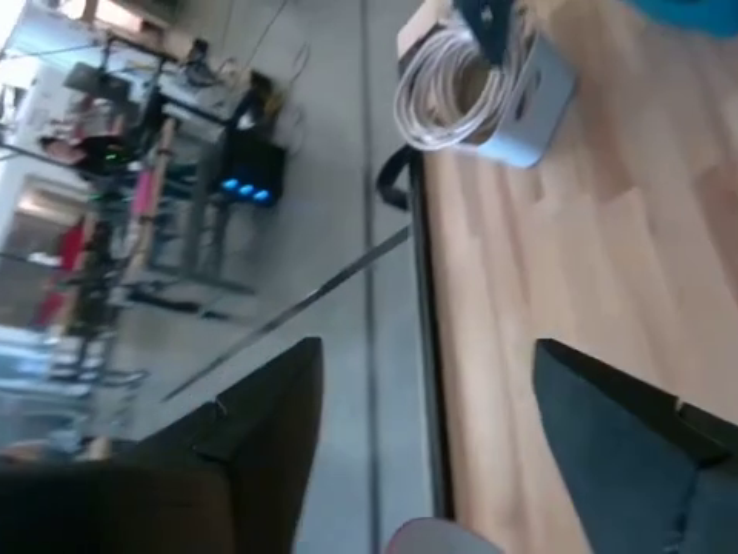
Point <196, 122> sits 4094 mm from the camera.
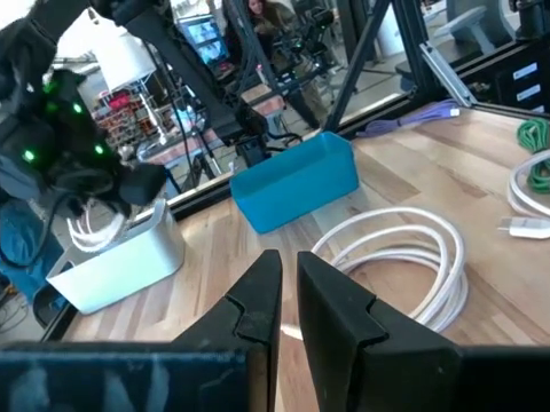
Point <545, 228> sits 321 mm from the camera.
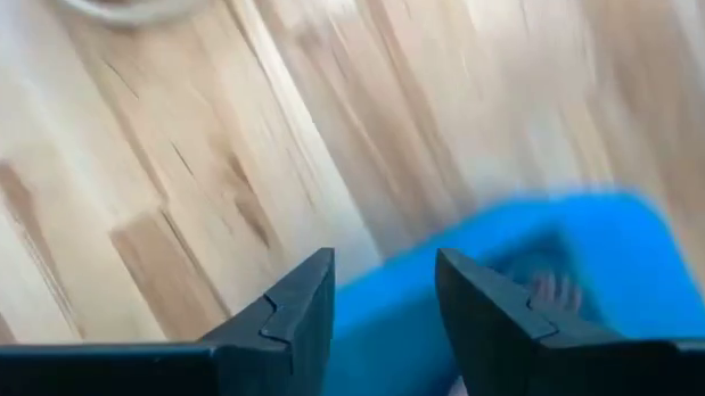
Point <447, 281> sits 94 mm from the camera.
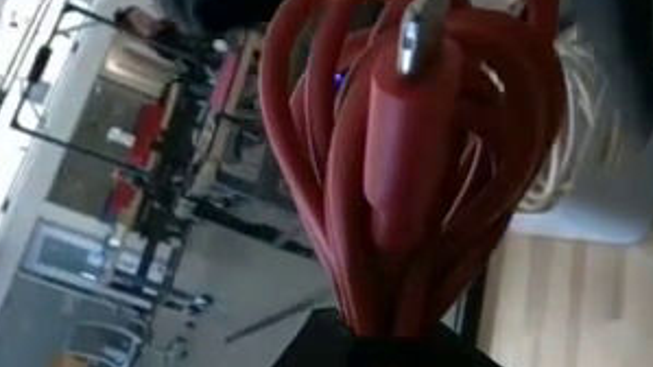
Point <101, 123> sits 4329 mm from the camera.
